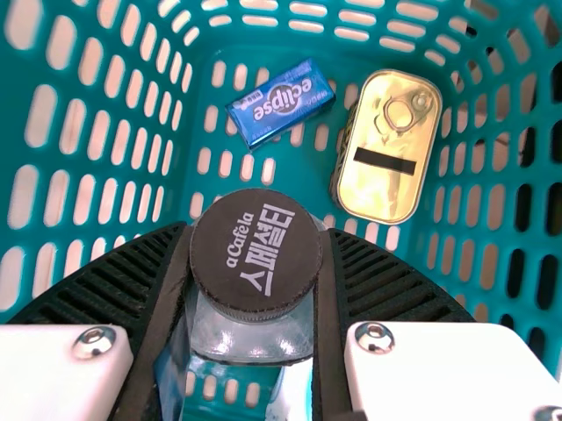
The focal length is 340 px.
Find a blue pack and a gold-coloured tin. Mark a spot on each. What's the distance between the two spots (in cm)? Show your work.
Blue pack: pixel (299, 92), depth ≈ 25.5 cm
Gold-coloured tin: pixel (392, 122), depth ≈ 23.1 cm
Difference across the image ≈ 6.8 cm
Depth difference = 25.5 − 23.1 = 2.4 cm
Distance = √(difference across the image² + depth difference²) = √(6.8² + 2.4²) = 7.2 cm
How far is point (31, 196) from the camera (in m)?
0.139
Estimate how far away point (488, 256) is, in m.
0.191
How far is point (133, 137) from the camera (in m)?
0.203
